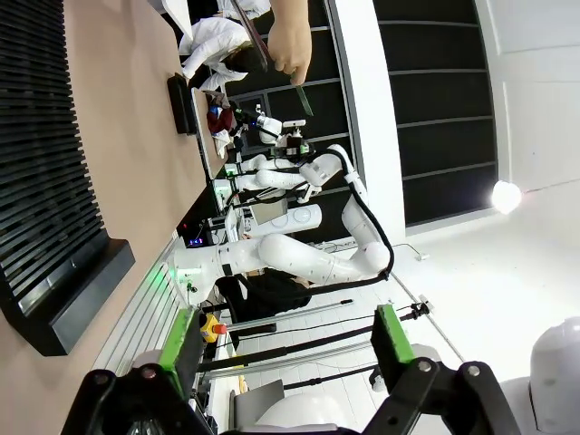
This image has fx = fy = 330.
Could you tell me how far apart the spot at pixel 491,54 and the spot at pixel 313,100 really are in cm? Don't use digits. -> Three hundred forty-two centimetres
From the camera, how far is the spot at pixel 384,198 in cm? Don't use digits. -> Five hundred eleven centimetres
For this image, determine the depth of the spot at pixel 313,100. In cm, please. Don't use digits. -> Four hundred eighty-three centimetres
